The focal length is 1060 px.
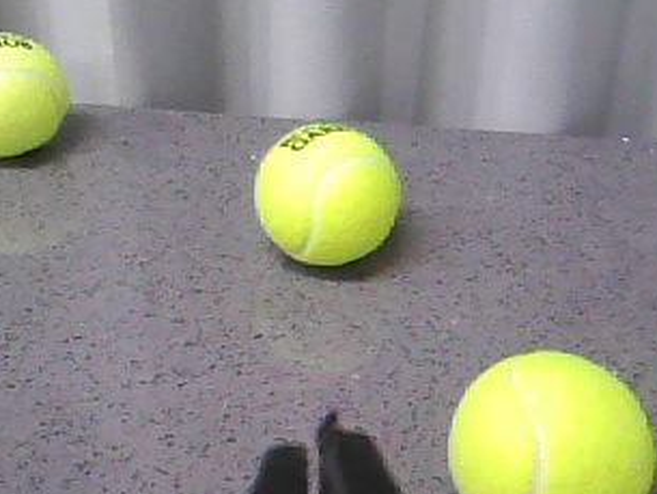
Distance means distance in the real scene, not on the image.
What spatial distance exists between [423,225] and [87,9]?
23.7 cm

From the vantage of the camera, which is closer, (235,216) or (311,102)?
(235,216)

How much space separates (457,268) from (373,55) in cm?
18.8

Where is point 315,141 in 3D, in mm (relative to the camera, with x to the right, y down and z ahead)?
(-6, -48, 477)

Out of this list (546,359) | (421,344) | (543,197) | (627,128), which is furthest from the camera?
(627,128)

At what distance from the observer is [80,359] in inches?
17.45

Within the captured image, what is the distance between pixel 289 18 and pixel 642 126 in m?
0.231

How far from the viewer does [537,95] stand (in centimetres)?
62.9

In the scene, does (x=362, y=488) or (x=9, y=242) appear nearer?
(x=362, y=488)

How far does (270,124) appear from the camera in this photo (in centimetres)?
62.9

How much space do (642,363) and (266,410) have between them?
162mm

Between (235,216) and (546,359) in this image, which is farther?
(235,216)

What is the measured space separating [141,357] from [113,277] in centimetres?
6.1

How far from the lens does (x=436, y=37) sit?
0.645m

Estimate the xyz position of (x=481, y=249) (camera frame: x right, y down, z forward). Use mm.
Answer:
(75, 1, 524)

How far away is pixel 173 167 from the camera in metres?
0.583

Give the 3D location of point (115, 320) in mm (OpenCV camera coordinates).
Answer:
(-94, 32, 466)

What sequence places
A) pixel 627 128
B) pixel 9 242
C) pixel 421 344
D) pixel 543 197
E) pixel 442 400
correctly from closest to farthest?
pixel 442 400, pixel 421 344, pixel 9 242, pixel 543 197, pixel 627 128

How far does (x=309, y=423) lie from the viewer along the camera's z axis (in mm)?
416

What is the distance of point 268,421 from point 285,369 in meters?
0.032

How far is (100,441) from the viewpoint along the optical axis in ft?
1.325

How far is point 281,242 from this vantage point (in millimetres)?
487

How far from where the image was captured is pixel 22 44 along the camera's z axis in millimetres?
565
